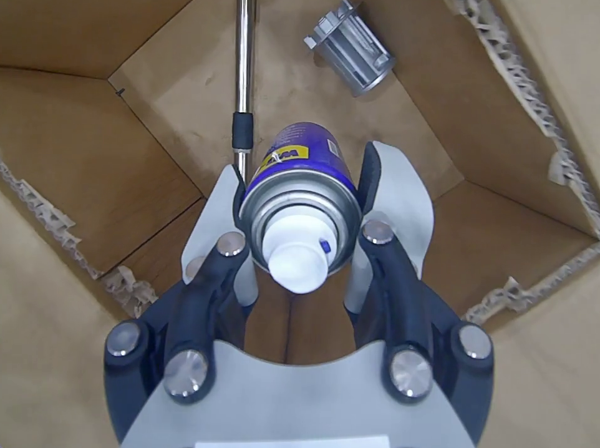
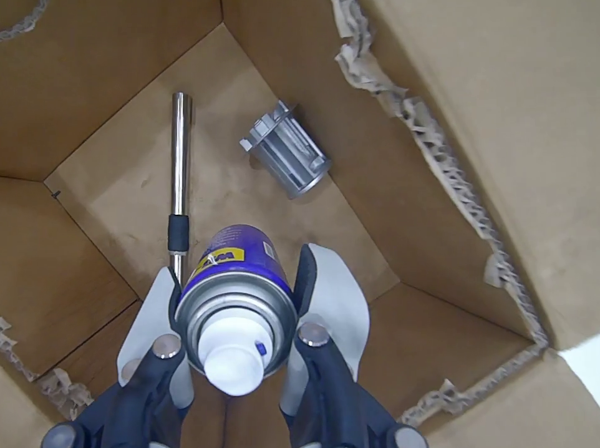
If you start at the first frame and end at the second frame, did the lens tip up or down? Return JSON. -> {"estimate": "up"}
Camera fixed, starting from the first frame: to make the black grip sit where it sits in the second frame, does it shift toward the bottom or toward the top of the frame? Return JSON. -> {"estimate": "toward the bottom"}
